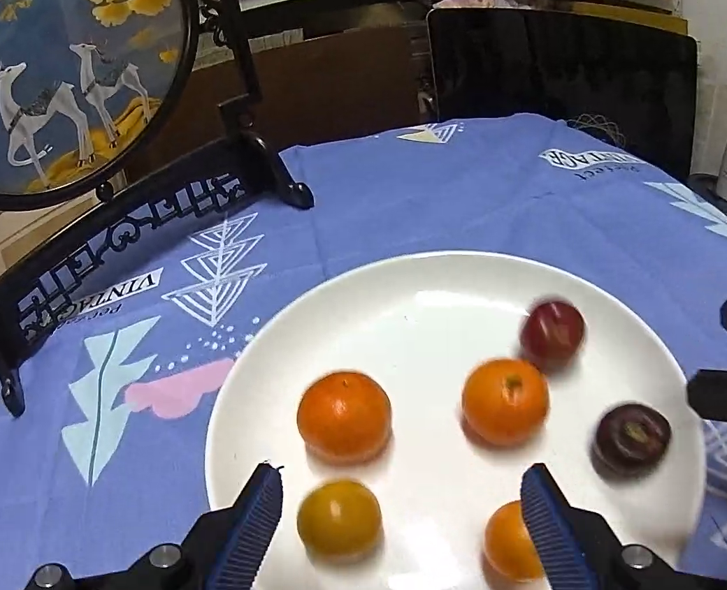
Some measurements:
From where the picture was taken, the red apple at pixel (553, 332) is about 0.216 metres away.
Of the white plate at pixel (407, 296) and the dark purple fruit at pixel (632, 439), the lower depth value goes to the dark purple fruit.
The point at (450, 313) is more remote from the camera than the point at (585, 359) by 0.049 metres.
